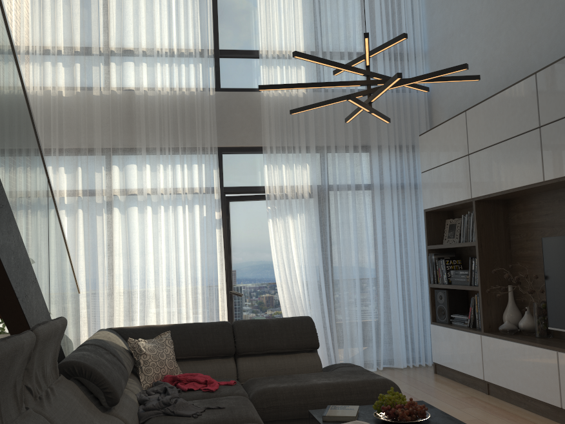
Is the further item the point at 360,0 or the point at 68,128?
the point at 360,0

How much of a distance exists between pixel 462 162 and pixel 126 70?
3.56 meters

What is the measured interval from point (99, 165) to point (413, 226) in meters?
3.43

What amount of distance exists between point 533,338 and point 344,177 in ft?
8.40

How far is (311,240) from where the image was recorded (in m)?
6.07

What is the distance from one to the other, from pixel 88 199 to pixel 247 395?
3.13 meters

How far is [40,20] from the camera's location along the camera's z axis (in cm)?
578

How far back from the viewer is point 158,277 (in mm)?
5767

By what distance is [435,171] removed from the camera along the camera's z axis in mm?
5741

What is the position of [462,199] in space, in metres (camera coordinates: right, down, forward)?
(1.63, -0.12, 5.22)

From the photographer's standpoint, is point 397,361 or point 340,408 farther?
point 397,361

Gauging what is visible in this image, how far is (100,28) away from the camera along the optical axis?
6033mm

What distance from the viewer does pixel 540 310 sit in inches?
177

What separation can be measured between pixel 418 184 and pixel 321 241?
1.28m

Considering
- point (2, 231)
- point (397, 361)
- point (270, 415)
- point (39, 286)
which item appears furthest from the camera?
point (397, 361)

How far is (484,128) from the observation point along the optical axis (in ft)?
15.9

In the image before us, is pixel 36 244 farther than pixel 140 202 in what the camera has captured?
No

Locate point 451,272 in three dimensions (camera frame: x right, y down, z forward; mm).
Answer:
(1633, 582, 5577)

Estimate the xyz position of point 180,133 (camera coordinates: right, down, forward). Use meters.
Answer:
(-1.07, -0.82, 5.97)

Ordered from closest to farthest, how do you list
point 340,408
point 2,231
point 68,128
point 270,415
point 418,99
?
point 2,231
point 340,408
point 270,415
point 68,128
point 418,99

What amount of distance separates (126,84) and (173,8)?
3.12 ft

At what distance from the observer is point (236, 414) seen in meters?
2.97

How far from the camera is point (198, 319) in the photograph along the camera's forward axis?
597 centimetres
